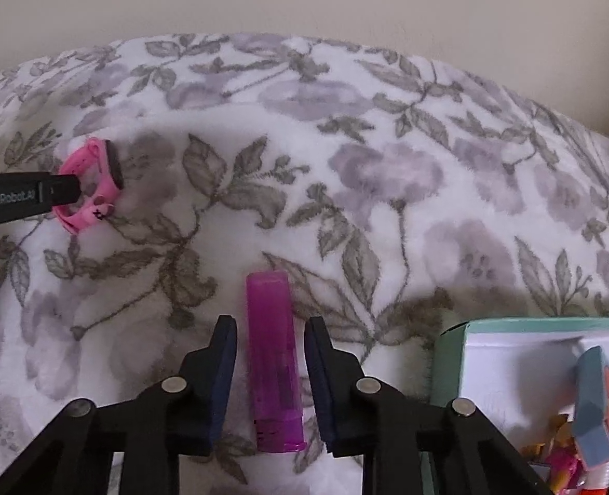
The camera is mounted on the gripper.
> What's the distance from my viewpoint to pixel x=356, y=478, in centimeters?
approximately 11 cm
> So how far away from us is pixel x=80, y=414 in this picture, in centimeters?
approximately 6 cm
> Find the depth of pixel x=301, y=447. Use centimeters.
approximately 11 cm
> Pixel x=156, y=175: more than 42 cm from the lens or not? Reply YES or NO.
NO
